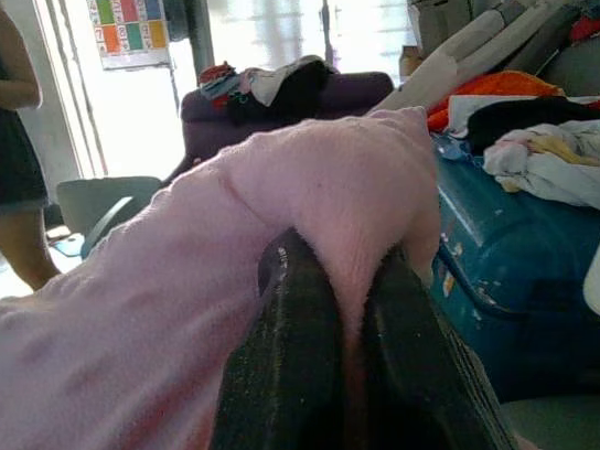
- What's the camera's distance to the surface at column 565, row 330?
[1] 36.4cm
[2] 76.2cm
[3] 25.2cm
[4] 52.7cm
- [4]
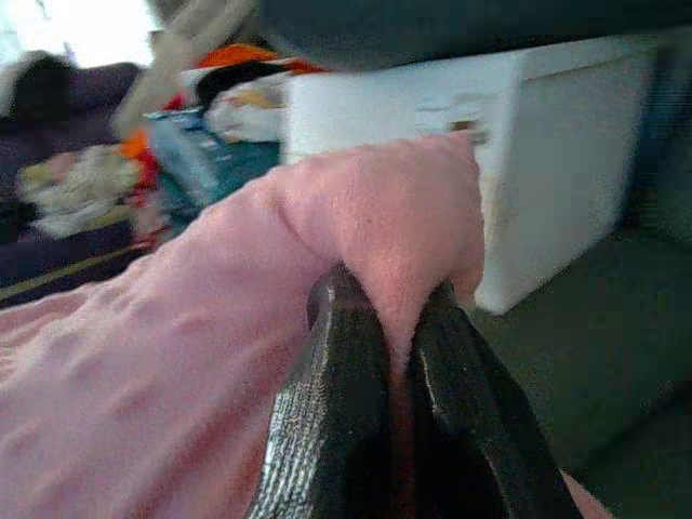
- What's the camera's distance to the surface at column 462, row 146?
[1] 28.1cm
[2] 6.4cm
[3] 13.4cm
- [3]
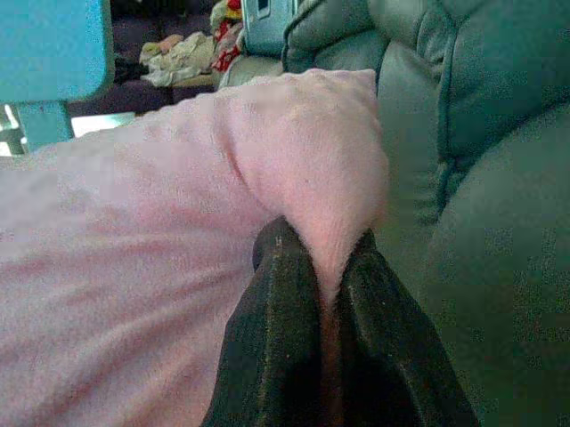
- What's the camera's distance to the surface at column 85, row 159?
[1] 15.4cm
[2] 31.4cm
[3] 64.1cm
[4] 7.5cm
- [1]
